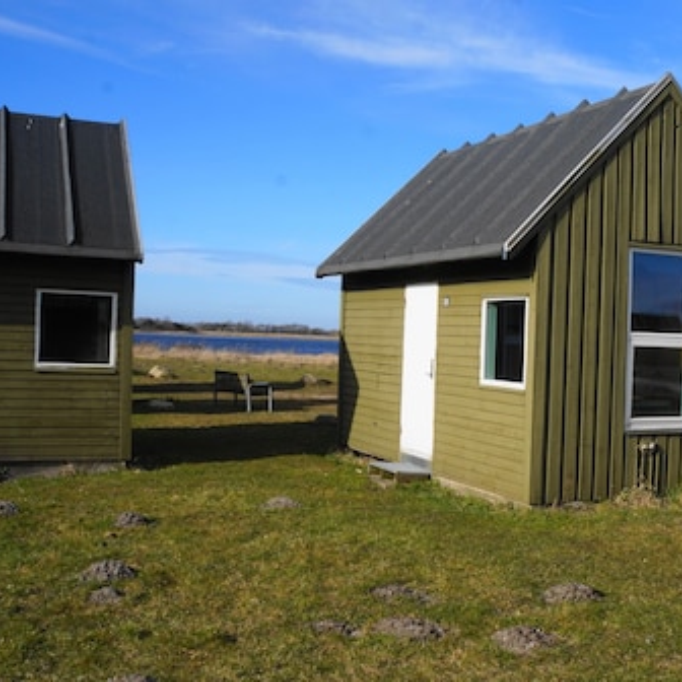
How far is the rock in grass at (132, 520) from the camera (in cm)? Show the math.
Edge pixels: (115, 521), (154, 519)
Physical size ~ 39.8 cm
Size in the image = sqrt((154 - 115)**2 + (521 - 519)**2) = 39 px
Focal length ~ 990 px
Distance = focal length * physical size / size in the image = 990 * 39.8 / 39 = 1010.3 cm
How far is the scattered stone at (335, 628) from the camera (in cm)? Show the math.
Edge pixels: (312, 624), (359, 632)
Physical size ~ 33.0 cm
Size in the image = sqrt((359 - 312)**2 + (632 - 624)**2) = 48 px
Distance = focal length * physical size / size in the image = 990 * 33.0 / 48 = 680.6 cm
